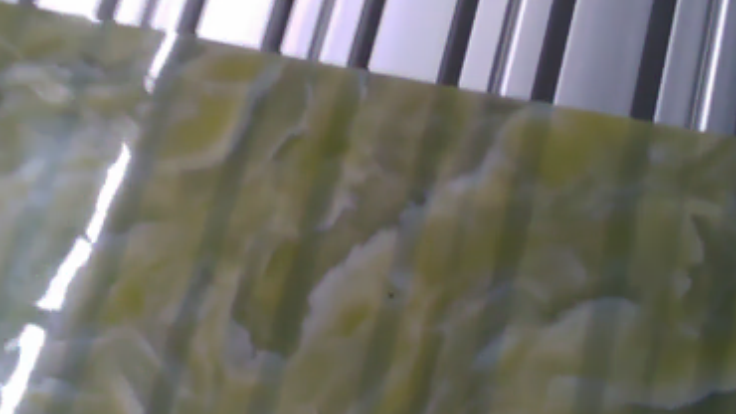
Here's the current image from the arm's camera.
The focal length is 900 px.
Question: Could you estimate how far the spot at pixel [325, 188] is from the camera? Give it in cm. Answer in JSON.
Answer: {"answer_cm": 36.9}

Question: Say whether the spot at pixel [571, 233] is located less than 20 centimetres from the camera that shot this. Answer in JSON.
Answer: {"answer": false}

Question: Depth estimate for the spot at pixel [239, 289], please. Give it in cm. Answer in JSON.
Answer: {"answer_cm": 36.2}

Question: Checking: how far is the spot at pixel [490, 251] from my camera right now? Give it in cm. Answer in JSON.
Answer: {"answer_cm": 35.0}

